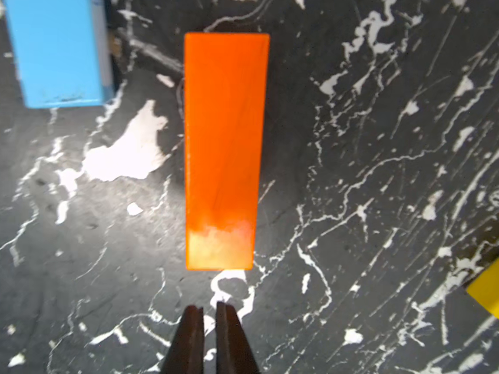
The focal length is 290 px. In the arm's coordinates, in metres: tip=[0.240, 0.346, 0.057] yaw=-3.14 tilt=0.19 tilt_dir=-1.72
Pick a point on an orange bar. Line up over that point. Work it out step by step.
Orange bar: at (225, 60)
Where the gripper would land: (211, 268)
Offset right in the picture ~ 0.004 m
Offset up in the picture ~ 0.076 m
Picture right, in the arm's axes = (cos(yaw), sin(yaw)) = (cos(-3.14), sin(-3.14)) = (-1.000, -0.002)
Picture up, in the arm's axes = (-sin(yaw), cos(yaw)) = (0.002, -1.000)
Move = offset right * picture right + offset up * picture up = 0.004 * (-1.000, -0.002) + 0.076 * (0.002, -1.000) = (-0.004, -0.076) m
New position = tip + move = (0.240, 0.346) + (-0.004, -0.076) = (0.236, 0.270) m
Length of the move = sqrt((-0.004)**2 + (-0.076)**2) = 0.076 m
Already lined up (within 0.02 m)? 0.076 >= 0.02, so no
